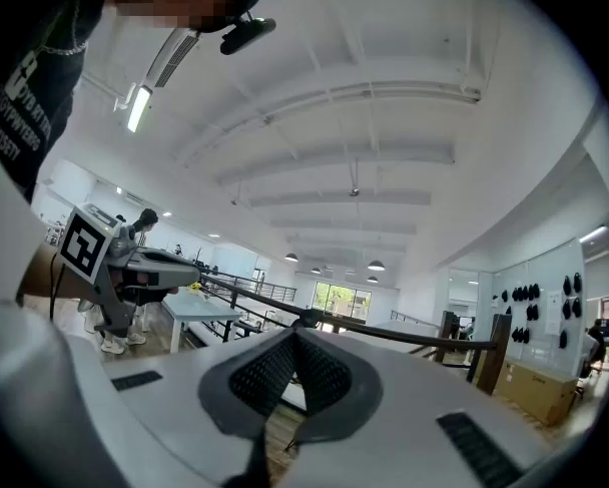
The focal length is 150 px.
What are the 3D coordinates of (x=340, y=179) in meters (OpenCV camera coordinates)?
(0.802, -1.445, 3.251)

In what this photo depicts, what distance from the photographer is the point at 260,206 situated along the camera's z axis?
16.132ft

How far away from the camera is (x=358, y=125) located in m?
1.92

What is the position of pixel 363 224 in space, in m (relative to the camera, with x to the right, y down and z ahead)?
(1.912, -0.629, 4.784)

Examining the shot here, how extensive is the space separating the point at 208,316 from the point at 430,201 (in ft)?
14.81

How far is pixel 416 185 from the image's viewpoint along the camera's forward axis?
275.1 centimetres

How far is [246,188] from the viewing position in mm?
4336

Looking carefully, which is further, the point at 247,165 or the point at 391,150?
the point at 247,165

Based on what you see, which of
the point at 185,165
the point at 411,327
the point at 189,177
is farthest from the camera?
the point at 189,177

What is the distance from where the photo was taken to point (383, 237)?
200.87 inches

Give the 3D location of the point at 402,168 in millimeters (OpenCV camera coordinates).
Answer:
(1849, -1436, 2462)

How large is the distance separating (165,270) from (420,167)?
345.3 cm

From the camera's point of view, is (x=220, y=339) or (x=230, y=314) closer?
(x=230, y=314)

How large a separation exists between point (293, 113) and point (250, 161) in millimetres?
1751

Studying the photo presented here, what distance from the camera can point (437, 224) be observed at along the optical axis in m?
2.56

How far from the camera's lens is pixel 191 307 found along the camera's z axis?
3.928 ft

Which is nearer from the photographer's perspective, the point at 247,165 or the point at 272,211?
the point at 247,165

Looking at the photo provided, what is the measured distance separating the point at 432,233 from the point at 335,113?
3.04 metres

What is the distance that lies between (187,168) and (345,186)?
4114 millimetres

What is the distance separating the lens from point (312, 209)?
15.600ft

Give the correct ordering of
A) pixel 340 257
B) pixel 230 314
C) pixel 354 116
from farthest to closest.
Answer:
pixel 340 257
pixel 354 116
pixel 230 314

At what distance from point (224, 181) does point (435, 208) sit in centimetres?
526.6

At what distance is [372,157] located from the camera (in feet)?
7.51
